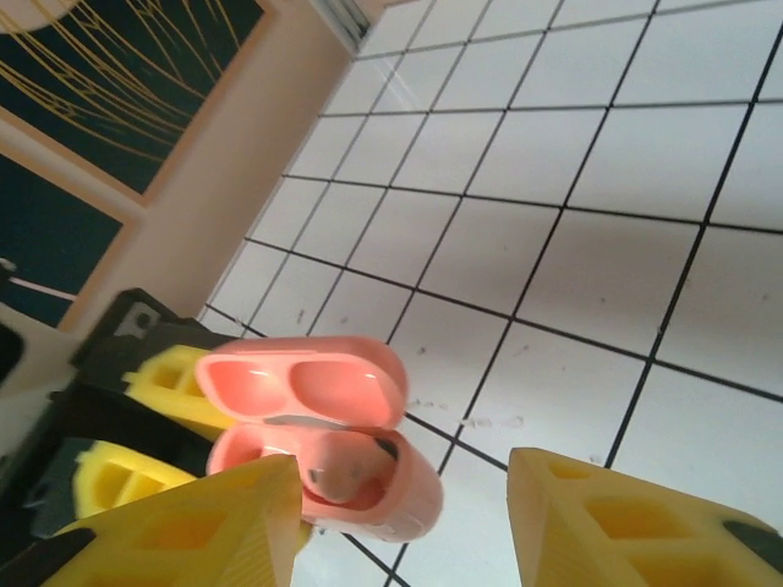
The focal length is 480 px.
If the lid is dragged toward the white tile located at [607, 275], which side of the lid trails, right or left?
left
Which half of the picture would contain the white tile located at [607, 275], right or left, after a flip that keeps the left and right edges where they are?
right
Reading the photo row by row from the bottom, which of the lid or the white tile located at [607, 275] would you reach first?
the lid
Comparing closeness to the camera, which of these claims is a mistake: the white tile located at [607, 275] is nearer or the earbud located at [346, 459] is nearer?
the white tile is nearer
